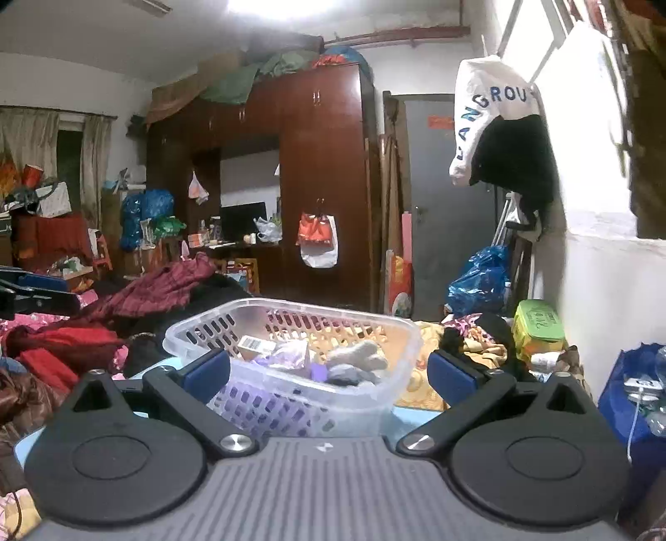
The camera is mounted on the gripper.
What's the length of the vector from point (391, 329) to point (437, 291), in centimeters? 235 centimeters
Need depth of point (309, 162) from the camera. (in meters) 2.44 meters
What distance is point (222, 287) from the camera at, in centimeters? 151 centimeters
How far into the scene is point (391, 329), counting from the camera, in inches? 15 inches
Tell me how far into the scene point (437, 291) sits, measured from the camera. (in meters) 2.57 meters
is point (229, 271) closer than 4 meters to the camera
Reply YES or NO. YES
